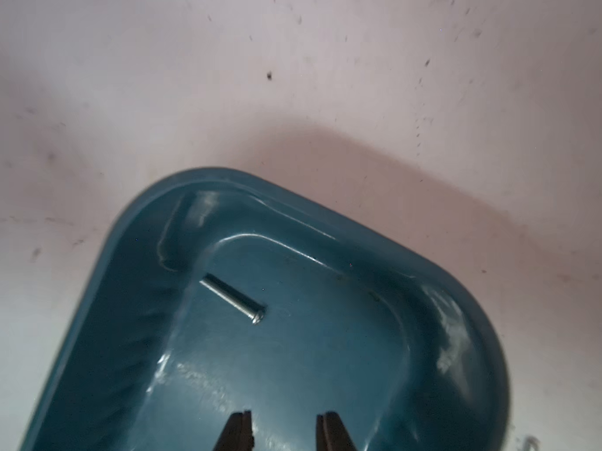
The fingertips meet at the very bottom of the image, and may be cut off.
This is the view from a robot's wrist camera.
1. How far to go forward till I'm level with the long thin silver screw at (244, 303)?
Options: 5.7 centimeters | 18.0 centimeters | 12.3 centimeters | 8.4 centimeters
8.4 centimeters
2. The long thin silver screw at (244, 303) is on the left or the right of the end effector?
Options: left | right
left
